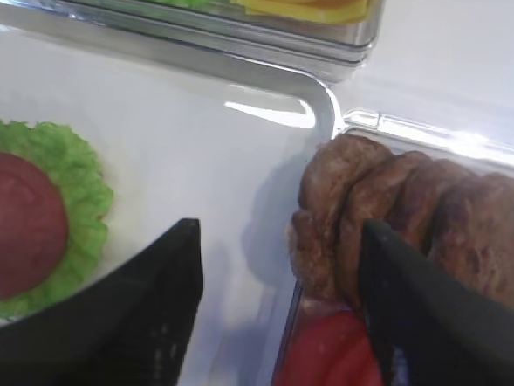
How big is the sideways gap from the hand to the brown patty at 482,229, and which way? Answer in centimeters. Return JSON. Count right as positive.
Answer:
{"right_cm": 9.6}
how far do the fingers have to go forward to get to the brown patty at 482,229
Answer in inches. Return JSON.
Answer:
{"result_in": 2.8}
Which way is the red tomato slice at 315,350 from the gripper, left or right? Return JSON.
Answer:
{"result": "right"}
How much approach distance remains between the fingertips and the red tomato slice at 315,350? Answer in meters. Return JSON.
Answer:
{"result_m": 0.058}
